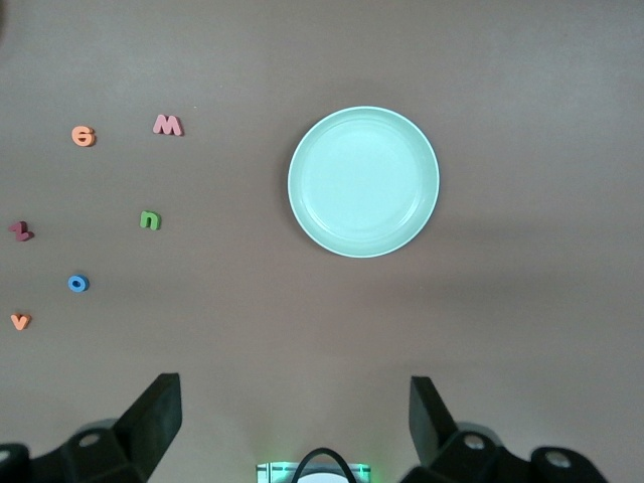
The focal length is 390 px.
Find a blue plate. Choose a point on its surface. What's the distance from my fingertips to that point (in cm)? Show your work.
Where the fingertips would meet: at (298, 384), depth ≈ 16.4 cm
Blue plate: at (363, 173), depth ≈ 52.5 cm
Forward = object depth − fingertip depth = 52.5 − 16.4 = 36.1 cm
Right of the fingertips ≈ 6.4 cm
Down from the fingertips ≈ -15.3 cm
Distance = √(forward² + right² + down²) = √(36.1² + 6.4² + (-15.3)²) = 39.7 cm
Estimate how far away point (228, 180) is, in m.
0.53
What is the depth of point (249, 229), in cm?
55.0
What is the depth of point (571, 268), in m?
0.56
